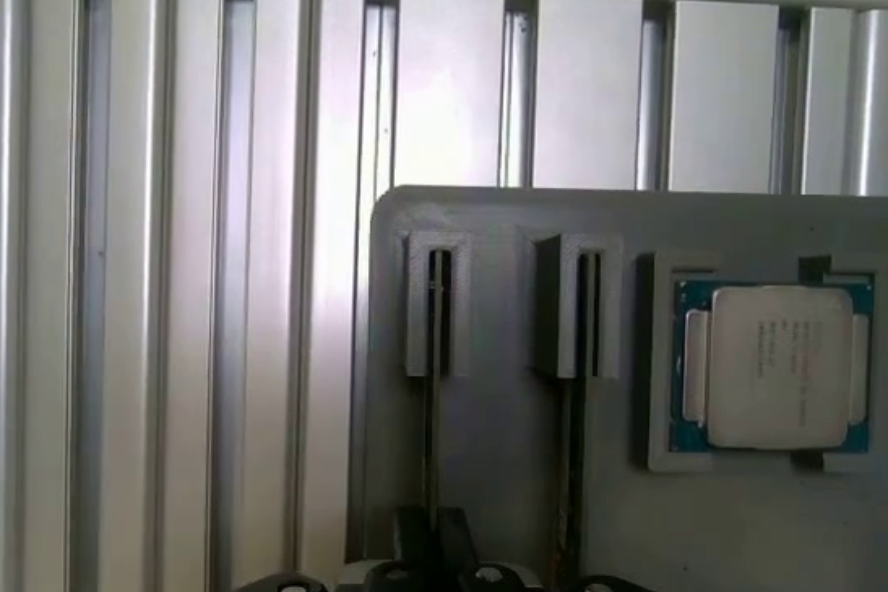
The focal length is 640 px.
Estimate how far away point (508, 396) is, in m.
0.176
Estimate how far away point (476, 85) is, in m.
0.180
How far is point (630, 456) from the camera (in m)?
0.178
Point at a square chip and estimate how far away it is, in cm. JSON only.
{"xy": [768, 357], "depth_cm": 16.5}
